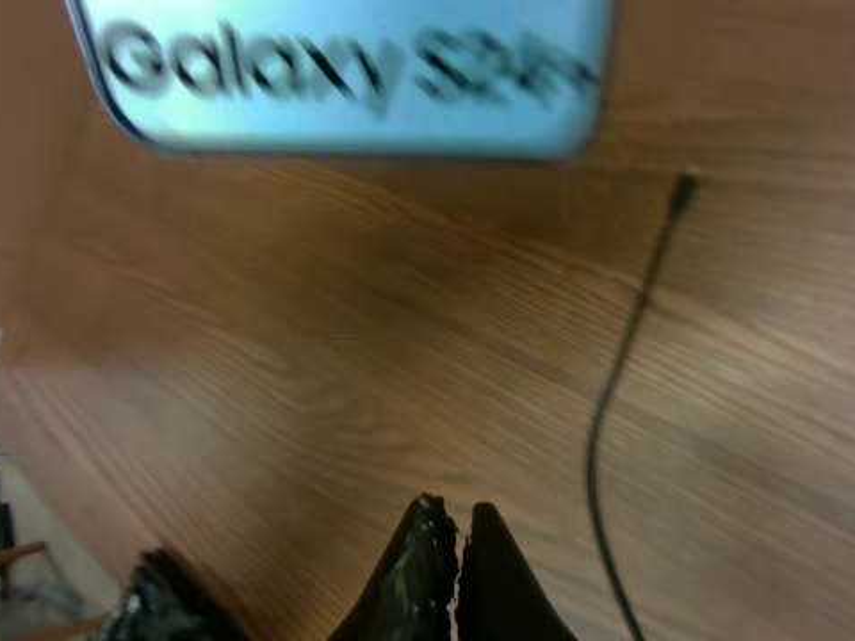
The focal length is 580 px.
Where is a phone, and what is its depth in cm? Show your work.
Pixel: (276, 77)
Opposite edges: (93, 79), (601, 79)
Apparent size = 601 − 93 = 508 px
Real size ≈ 7.7 cm
Depth = focal length × real size / apparent size = 580 × 7.7 / 508 = 8.8 cm
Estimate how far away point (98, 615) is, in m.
1.803
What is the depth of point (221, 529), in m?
0.482
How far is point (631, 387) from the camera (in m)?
0.353
